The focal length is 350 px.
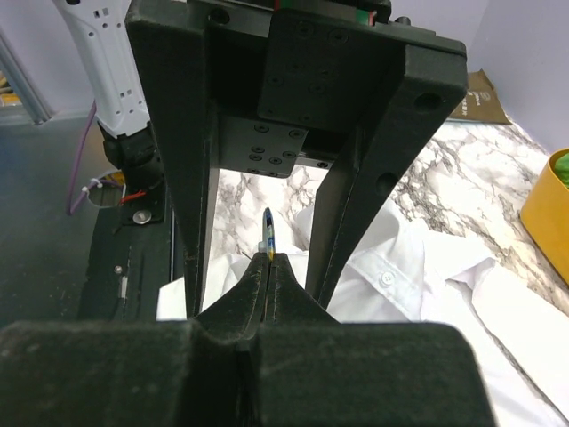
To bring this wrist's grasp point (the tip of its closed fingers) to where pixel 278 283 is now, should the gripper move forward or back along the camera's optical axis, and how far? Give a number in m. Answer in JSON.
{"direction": "back", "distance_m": 0.043}

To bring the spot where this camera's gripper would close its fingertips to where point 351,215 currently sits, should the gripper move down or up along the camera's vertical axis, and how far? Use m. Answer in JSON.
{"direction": "up", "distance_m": 0.020}

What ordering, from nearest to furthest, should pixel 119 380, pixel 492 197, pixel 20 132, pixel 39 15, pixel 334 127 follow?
pixel 119 380 < pixel 334 127 < pixel 492 197 < pixel 39 15 < pixel 20 132

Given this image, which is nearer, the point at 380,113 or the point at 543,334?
the point at 380,113

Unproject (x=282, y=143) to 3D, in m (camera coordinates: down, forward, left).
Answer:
(-0.032, 0.157, 0.002)

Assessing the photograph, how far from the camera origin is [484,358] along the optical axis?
42.3 cm

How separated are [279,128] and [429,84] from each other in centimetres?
6.5

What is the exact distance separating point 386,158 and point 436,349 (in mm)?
97

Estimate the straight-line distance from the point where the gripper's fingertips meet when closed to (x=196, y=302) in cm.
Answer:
3.7

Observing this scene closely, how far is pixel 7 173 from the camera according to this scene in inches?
26.07

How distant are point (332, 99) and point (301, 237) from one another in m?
0.443

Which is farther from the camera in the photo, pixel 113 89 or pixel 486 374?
pixel 113 89

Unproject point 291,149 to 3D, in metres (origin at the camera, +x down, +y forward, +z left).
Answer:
(-0.030, 0.161, -0.002)

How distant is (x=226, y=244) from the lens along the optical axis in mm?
555

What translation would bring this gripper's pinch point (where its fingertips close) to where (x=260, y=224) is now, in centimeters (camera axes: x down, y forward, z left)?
(-0.4, 43.2, 3.7)

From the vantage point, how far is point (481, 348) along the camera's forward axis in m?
0.434

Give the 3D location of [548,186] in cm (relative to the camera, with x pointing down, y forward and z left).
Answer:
(-4.2, 49.8, -37.8)

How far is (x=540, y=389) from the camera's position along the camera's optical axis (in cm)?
40.8

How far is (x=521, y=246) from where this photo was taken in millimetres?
548

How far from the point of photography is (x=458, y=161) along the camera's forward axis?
68.2 centimetres

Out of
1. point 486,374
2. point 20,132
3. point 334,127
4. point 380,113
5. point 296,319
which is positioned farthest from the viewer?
point 20,132

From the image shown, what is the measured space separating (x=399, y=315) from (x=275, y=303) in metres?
0.268

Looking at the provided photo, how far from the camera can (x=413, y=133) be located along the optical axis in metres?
0.114

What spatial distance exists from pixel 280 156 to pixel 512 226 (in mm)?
558

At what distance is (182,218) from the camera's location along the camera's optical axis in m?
0.132

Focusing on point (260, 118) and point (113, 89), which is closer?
point (260, 118)

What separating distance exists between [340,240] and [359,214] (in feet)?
0.043
